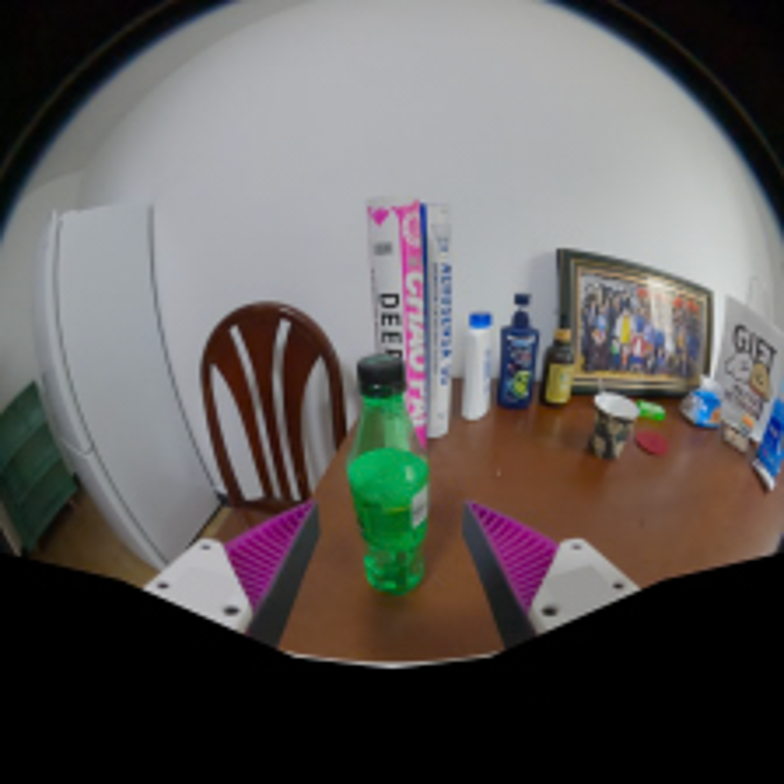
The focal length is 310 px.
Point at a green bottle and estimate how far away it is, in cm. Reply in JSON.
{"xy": [386, 467], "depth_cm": 20.5}
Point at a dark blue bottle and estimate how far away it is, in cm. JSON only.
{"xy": [519, 341], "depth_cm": 56.2}
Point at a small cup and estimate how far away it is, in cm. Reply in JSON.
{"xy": [603, 439], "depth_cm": 43.0}
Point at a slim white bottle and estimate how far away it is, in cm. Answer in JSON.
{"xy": [477, 337], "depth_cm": 53.3}
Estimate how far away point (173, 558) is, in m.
0.937
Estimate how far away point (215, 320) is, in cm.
89.1
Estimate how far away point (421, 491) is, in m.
0.216
